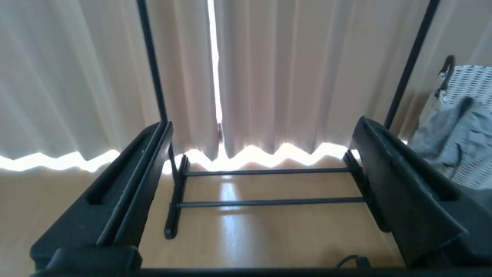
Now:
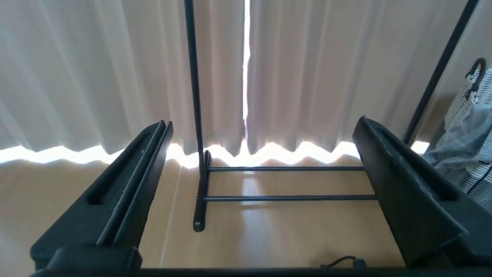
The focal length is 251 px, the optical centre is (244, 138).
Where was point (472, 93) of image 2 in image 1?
[441, 92]
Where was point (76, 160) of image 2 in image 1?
[54, 167]
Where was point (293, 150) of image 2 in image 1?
[272, 152]
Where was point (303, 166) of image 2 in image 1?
[284, 169]
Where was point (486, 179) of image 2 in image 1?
[455, 181]
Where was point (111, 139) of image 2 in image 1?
[87, 145]
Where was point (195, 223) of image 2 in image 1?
[166, 230]
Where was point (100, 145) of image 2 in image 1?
[77, 151]
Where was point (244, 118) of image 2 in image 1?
[220, 121]
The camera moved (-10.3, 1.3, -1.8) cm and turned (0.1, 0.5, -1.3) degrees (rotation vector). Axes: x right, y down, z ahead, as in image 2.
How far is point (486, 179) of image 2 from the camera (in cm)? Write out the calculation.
Same point in image 1: (455, 181)
Lens distortion: small
With the camera's turn undone = (455, 181) rotated by (-0.1, -0.5, 1.3) degrees = (450, 186)
Disparity in x = 450 − 486 = -36 px
Pixels from centre = 450 − 244 = 206 px
Depth = (focal length × move right − pixels from centre × move ahead) / disparity = (251 × (-10.3) − 206 × (-1.8)) / (-36) = (-2585.3 − (-370.8)) / (-36) = -2214.5 / (-36) = 61.5 cm
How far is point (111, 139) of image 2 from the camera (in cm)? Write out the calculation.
Same point in image 1: (87, 145)
Lens distortion: small
With the camera's turn undone = (87, 145) rotated by (-0.1, -0.5, 1.3) degrees = (84, 142)
Disparity in x = 84 − 111 = -27 px
Pixels from centre = 84 − 244 = -160 px
Depth = (focal length × move right − pixels from centre × move ahead) / disparity = (251 × (-10.3) − (-160) × (-1.8)) / (-27) = (-2585.3 − 288) / (-27) = -2873.3 / (-27) = 106.4 cm
